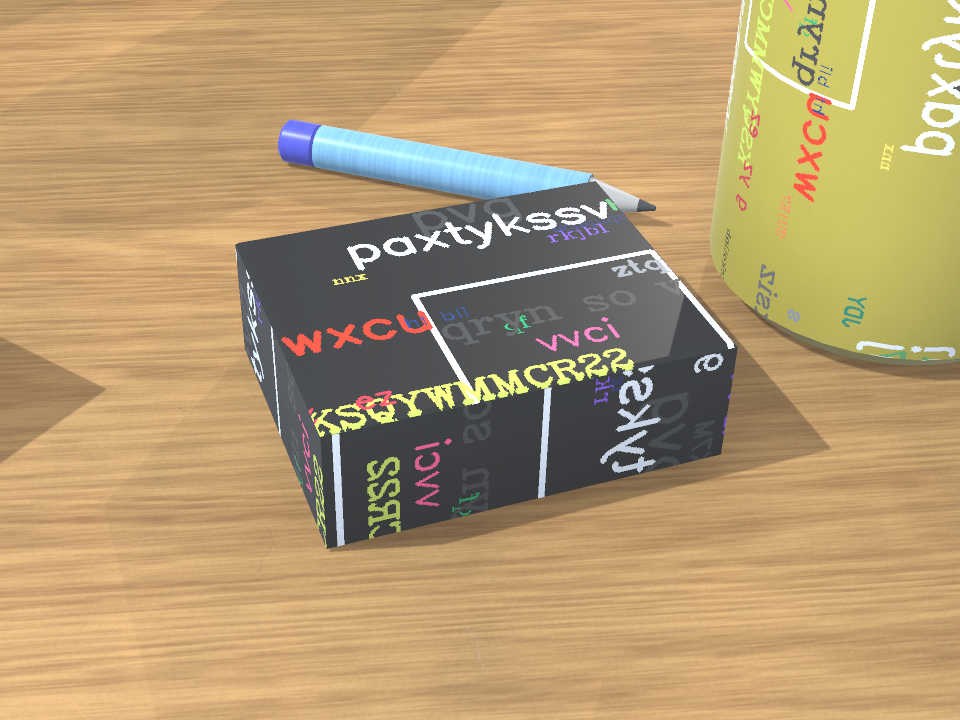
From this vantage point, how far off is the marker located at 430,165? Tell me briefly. Somewhere near 0.384 meters.
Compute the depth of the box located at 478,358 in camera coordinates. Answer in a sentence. It's 0.283 meters away.
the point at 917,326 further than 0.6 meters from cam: No
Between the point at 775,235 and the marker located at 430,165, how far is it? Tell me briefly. Best guess: 0.101 meters.
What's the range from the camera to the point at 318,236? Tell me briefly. Roughly 0.317 meters from the viewpoint.
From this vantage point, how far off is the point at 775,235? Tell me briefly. About 0.325 meters.
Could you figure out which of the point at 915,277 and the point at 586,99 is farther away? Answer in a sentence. The point at 586,99 is farther.
